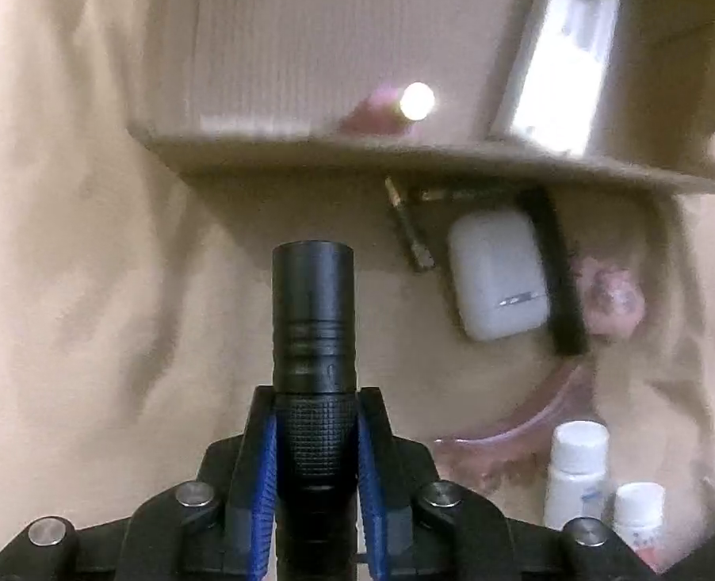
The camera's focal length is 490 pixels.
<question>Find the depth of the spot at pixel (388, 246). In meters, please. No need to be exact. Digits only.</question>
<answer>0.21</answer>
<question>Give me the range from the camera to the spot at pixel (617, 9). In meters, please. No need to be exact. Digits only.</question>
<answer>0.24</answer>
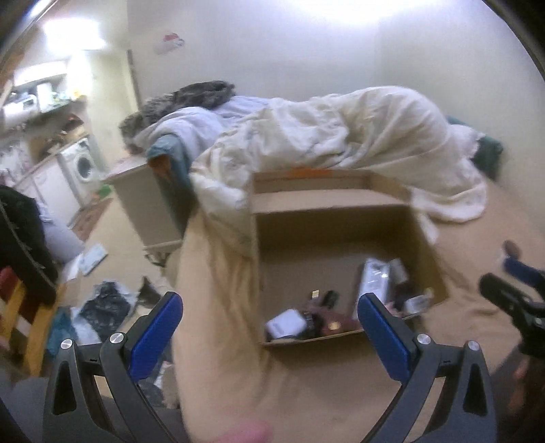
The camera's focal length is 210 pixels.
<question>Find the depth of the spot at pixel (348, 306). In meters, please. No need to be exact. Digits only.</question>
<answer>0.32</answer>
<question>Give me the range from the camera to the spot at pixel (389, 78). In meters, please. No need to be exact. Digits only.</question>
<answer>1.26</answer>
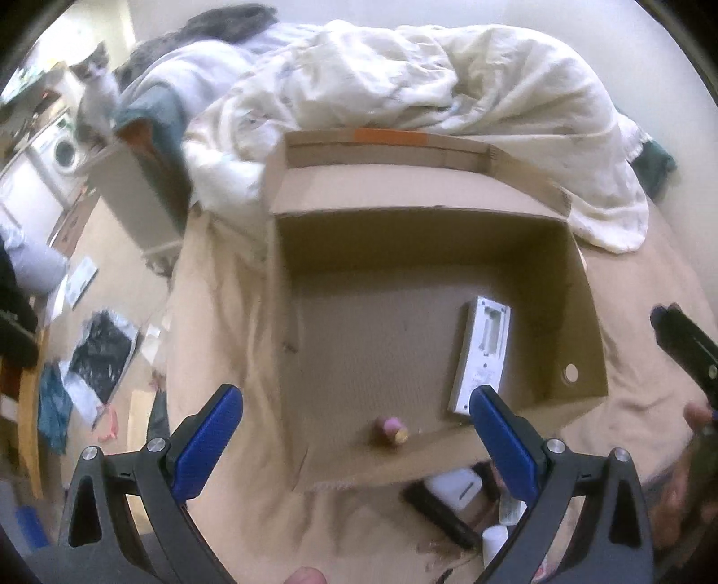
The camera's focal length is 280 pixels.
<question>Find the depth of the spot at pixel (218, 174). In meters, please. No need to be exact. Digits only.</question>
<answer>0.24</answer>
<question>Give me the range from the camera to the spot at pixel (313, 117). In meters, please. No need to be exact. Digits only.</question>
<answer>0.30</answer>
